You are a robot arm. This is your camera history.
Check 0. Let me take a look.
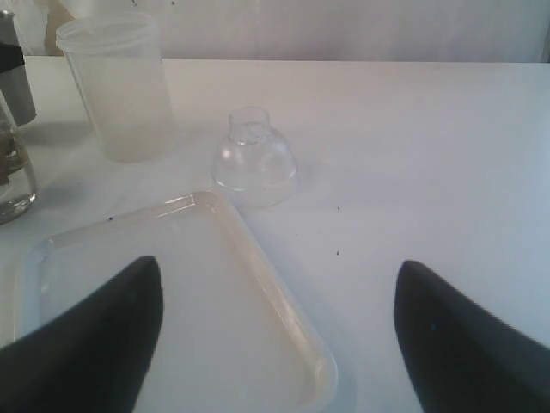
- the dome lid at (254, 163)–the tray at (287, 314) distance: 149 mm
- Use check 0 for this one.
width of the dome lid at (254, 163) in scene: 81 mm
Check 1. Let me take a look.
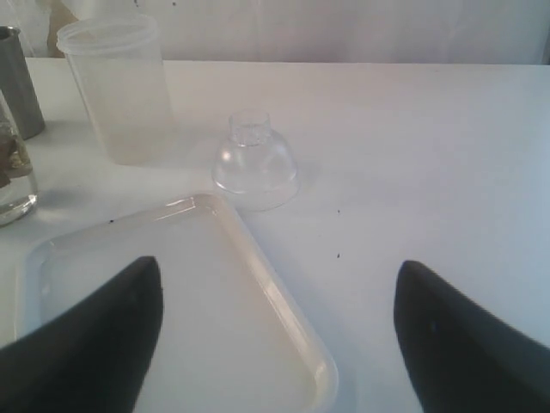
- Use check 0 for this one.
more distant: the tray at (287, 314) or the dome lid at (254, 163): the dome lid
